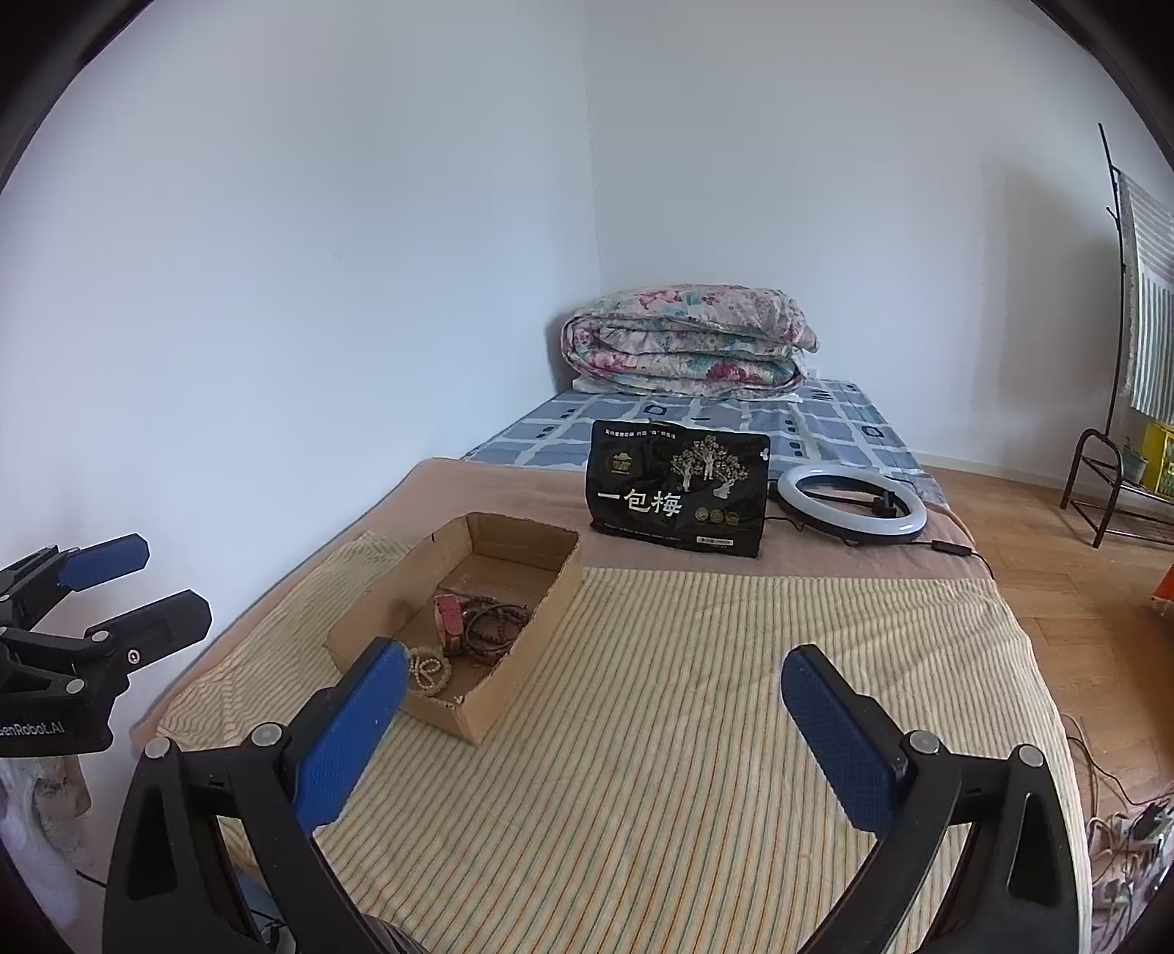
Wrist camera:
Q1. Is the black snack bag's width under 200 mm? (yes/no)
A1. yes

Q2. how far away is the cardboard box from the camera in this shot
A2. roughly 546 mm

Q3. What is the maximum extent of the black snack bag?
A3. roughly 233 mm

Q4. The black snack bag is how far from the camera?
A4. roughly 556 mm

